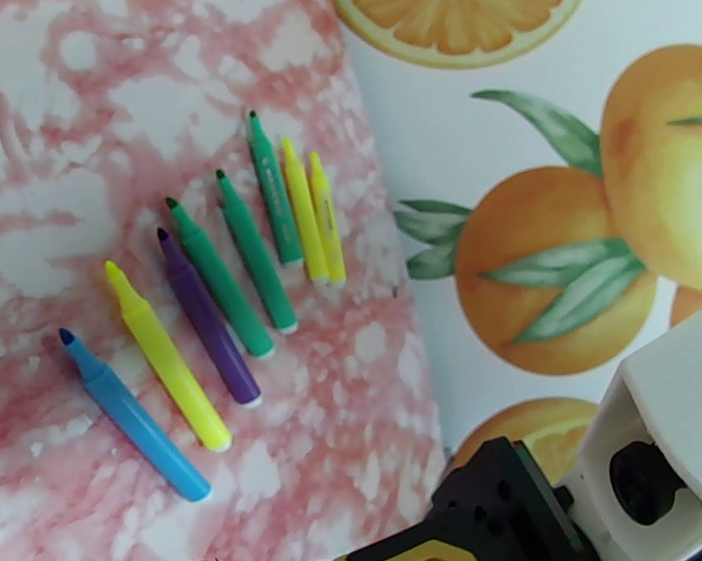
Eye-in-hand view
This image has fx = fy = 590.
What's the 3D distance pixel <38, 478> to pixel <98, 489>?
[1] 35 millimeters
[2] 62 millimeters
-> 1
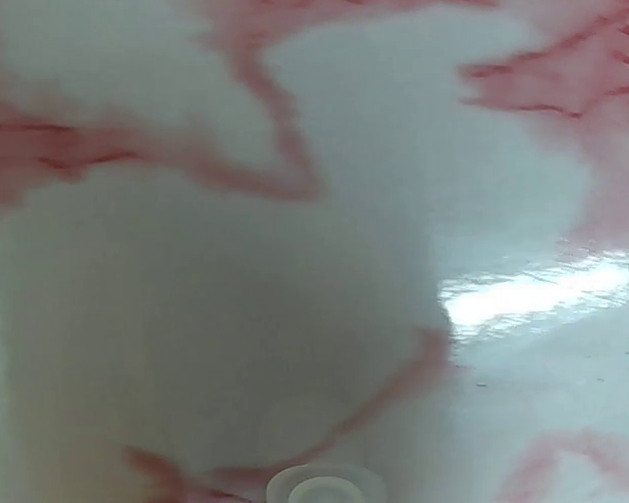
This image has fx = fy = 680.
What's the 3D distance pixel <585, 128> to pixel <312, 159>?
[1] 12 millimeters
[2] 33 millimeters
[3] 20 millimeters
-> 2
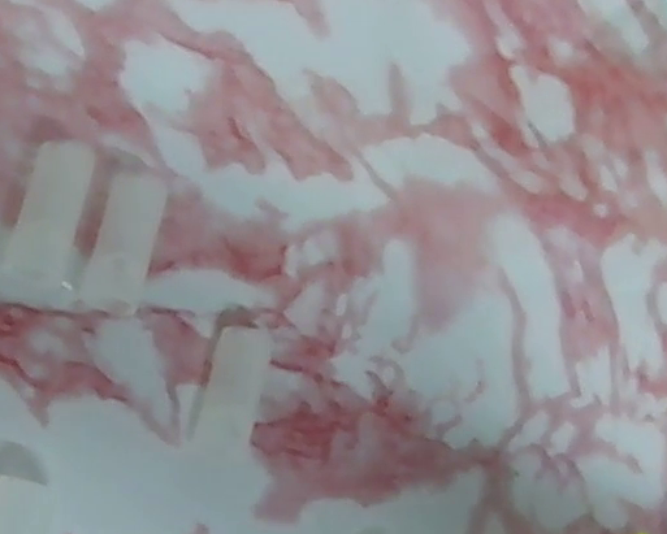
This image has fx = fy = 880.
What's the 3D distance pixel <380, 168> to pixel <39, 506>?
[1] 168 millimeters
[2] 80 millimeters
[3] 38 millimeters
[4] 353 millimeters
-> 1
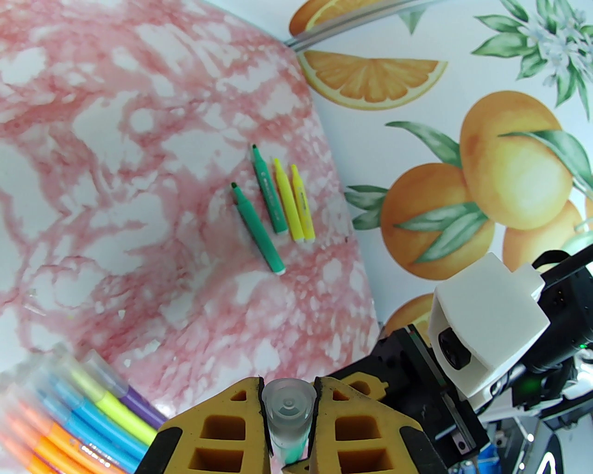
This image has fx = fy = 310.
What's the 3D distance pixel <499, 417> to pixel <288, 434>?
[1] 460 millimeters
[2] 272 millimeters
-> 1
